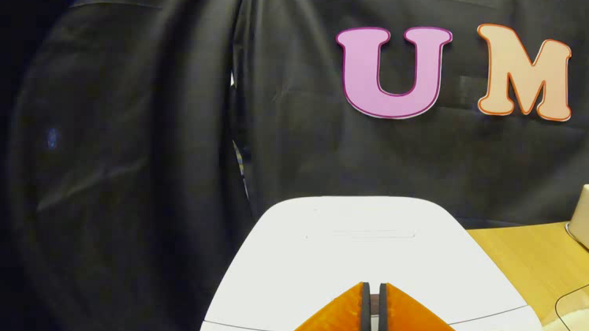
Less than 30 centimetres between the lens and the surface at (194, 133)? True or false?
False.

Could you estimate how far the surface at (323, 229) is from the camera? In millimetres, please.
Approx. 257 millimetres.

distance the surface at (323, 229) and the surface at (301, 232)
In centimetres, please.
Approx. 2.4 centimetres.

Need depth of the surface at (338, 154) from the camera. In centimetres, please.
Approx. 68.3 centimetres.

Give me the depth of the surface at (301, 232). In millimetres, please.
Approx. 256 millimetres.

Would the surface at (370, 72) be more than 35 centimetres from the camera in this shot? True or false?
True.

